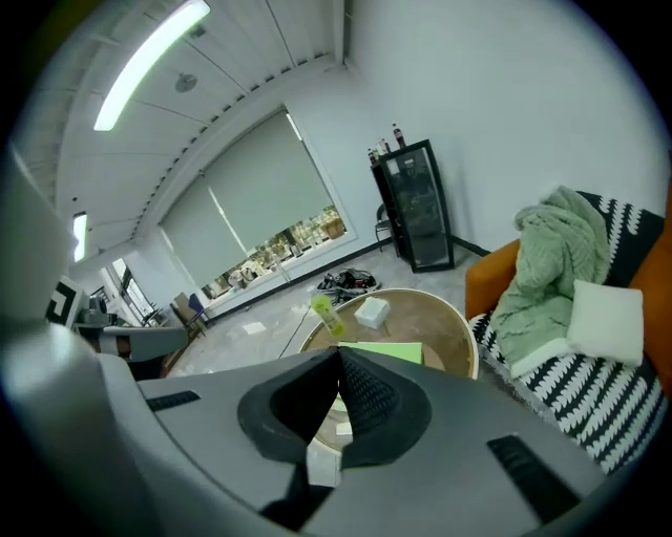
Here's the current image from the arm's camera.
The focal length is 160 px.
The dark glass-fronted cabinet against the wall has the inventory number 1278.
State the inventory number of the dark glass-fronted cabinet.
The cabinet's inventory number is 1278.
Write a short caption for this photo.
A gripper reaches toward a round table in a bright room with an orange armchair and a dark glass-fronted cabinet.
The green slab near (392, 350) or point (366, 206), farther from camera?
point (366, 206)
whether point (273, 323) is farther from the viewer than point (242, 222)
no
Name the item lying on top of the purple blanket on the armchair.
The blanket is light green, not purple; a white cushion rests against it.
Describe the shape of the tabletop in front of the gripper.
The tabletop is round.
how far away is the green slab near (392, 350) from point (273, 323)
183 centimetres
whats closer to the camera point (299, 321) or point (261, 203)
point (299, 321)
